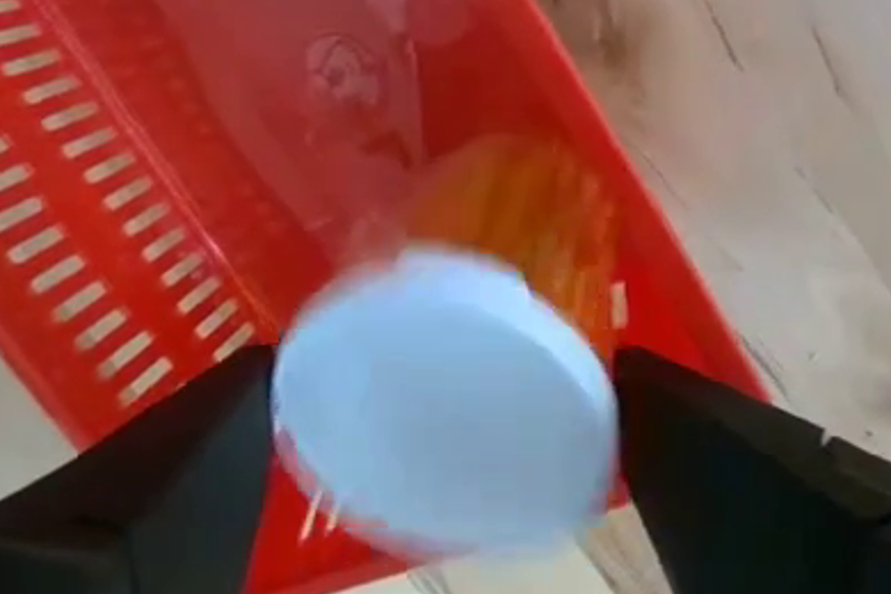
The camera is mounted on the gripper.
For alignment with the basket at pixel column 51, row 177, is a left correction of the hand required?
yes
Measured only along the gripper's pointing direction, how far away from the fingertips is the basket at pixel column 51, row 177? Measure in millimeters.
54 mm more.
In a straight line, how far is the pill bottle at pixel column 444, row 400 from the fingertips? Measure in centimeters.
Approximately 1.4 cm.
